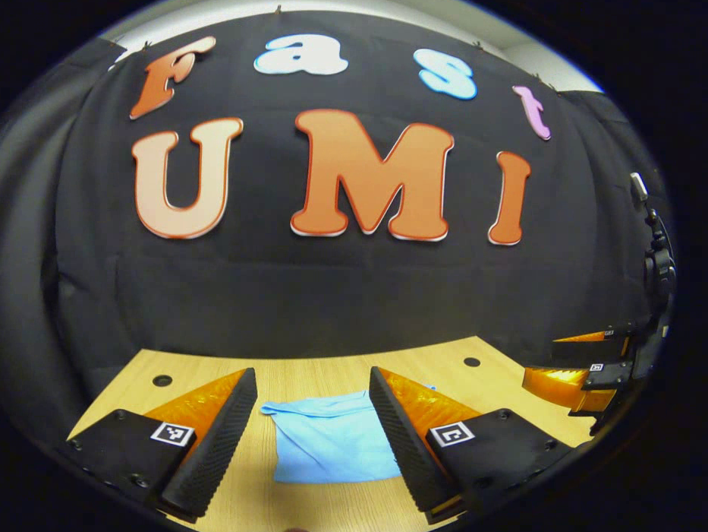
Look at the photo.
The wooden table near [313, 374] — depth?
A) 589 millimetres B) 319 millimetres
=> A) 589 millimetres
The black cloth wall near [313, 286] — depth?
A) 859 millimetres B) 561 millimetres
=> B) 561 millimetres
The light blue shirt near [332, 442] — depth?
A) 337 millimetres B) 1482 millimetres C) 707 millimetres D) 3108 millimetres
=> A) 337 millimetres
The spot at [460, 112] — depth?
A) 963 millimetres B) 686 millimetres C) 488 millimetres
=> C) 488 millimetres
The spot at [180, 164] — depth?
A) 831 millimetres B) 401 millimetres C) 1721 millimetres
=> B) 401 millimetres
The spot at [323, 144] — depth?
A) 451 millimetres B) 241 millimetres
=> A) 451 millimetres
